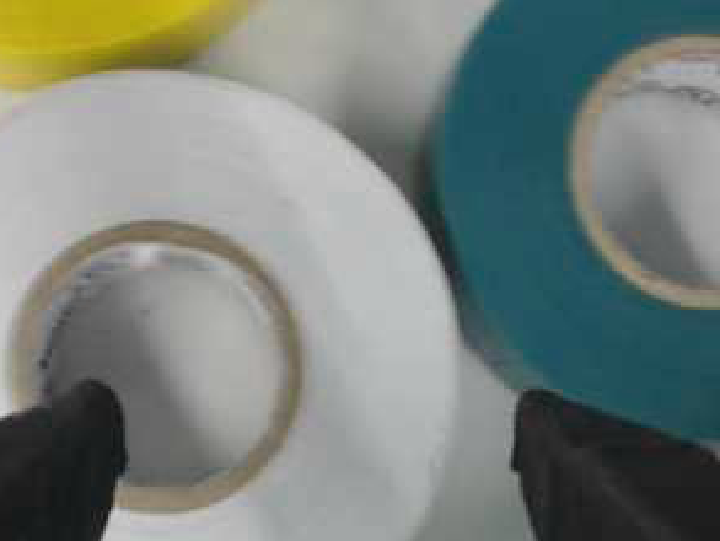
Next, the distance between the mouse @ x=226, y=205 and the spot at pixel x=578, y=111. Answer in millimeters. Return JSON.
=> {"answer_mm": null}
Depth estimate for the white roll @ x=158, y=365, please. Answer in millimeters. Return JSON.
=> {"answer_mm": 212}
